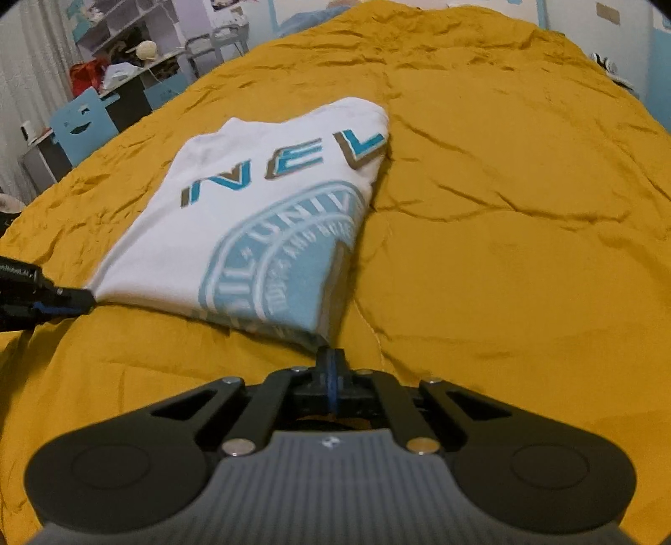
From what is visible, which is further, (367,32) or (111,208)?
(367,32)

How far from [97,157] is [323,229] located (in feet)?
2.842

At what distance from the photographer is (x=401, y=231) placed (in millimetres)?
240

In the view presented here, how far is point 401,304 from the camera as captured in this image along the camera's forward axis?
192mm

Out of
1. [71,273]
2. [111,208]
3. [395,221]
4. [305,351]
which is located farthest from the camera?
[111,208]

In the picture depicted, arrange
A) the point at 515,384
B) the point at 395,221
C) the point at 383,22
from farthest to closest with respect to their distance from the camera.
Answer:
the point at 383,22, the point at 395,221, the point at 515,384

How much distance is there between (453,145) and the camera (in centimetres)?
32.6

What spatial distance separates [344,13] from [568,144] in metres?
1.255

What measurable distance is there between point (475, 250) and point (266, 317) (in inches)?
6.00

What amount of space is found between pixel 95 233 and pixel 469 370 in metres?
0.500

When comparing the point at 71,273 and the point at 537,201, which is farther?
the point at 71,273

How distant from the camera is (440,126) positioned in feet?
1.199

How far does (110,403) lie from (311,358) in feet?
0.493

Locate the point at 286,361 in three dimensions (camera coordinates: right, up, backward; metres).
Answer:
(-0.026, -0.045, -0.175)

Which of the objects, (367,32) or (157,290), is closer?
(157,290)

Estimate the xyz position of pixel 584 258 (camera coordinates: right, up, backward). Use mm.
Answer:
(195, 19, -185)

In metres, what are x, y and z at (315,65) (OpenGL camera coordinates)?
(-0.058, 0.718, -0.858)

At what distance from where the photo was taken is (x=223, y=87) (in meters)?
0.834

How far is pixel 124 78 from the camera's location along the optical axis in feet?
4.963

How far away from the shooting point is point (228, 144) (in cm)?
34.2

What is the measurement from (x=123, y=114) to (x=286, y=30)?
1.498m

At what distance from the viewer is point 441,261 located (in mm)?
211

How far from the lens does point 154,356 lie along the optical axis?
0.190 meters
